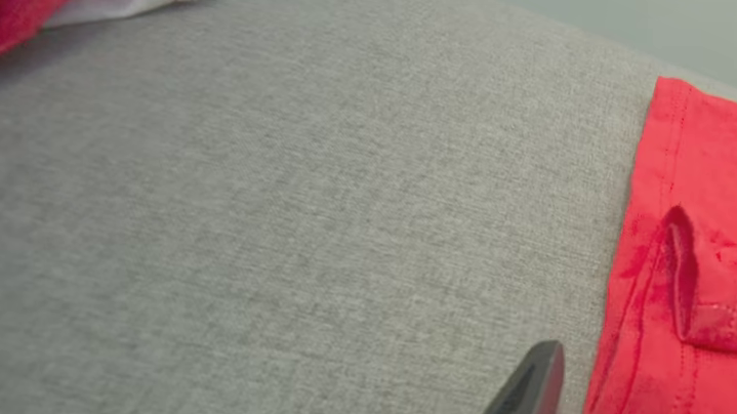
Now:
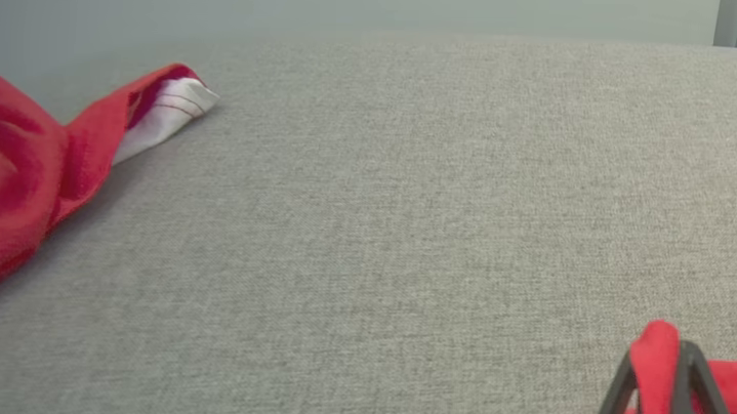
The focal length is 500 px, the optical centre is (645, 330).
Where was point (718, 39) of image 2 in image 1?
out of view
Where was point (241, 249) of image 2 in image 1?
[151, 174]
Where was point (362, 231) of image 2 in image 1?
[310, 195]
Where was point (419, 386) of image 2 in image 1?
out of view
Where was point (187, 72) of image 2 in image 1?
out of view
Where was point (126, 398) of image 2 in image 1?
out of view
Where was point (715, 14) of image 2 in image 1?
out of view
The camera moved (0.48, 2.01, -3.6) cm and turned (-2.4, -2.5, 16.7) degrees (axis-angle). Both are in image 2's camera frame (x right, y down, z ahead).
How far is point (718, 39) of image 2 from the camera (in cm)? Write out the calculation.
Match in image 1: out of view, so can't triangulate
Estimated depth ≈ 64.3 cm
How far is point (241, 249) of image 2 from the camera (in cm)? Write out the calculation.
Match in image 1: (151, 174)
Lens distortion: too large to triangulate
Estimated depth ≈ 17.2 cm
